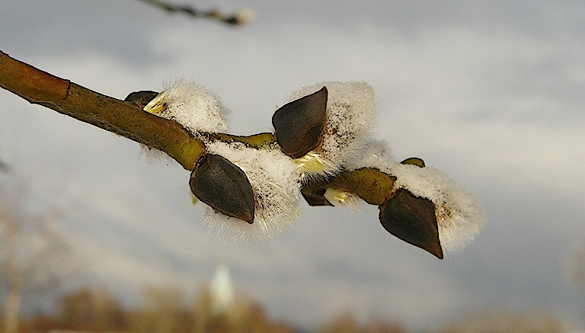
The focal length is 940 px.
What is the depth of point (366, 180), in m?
0.117
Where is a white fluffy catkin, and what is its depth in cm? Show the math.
Pixel: (436, 190)
Opposite edges: (370, 147), (478, 232)
Span in pixels = sqrt((478 - 370)**2 + (232 - 147)**2) = 137 px
True span ~ 1.8 cm
Distance from the camera = focal length * true span / span in pixels = 940 * 1.8 / 137 = 12.4 cm
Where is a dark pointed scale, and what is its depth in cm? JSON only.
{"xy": [301, 123], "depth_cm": 10.8}
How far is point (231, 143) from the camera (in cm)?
11.0
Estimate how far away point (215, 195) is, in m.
0.106
